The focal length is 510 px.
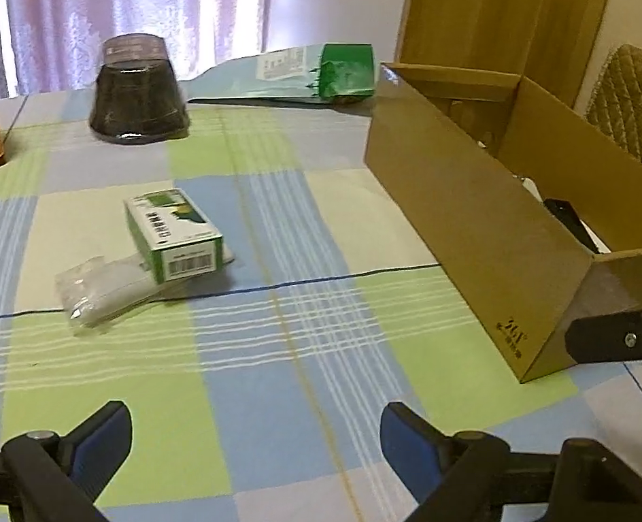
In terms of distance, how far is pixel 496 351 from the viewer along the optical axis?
0.401 m

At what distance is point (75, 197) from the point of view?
1.543ft

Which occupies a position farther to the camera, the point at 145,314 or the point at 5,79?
the point at 5,79

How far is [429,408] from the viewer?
348mm

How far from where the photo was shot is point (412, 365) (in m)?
0.377

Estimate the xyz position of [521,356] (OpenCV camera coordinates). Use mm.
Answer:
(159, 73, 372)

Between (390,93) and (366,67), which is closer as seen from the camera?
(390,93)

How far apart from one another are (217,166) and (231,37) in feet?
3.656

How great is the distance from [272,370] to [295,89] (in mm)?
451

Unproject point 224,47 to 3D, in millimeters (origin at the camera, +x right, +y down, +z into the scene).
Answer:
(-290, -679, 1486)

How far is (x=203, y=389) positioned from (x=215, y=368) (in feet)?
0.066

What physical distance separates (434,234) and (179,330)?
0.253m

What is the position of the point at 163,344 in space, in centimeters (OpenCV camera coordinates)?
(-11.4, 6.1, 35.4)

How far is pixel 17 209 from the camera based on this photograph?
1.448ft

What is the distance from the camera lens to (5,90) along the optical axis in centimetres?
127.4

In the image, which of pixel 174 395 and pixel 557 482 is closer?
pixel 557 482

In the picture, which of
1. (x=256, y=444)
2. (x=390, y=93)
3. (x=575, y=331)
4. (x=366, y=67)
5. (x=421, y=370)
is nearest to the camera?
(x=575, y=331)

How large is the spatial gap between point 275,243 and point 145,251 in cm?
12.7

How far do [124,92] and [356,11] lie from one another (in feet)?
1.935

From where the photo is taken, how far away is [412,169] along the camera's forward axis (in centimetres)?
49.7

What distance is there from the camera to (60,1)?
1210mm

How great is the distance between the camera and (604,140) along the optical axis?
482 mm

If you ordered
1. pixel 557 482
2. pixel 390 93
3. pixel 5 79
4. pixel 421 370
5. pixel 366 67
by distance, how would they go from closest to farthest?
pixel 557 482 < pixel 421 370 < pixel 390 93 < pixel 366 67 < pixel 5 79
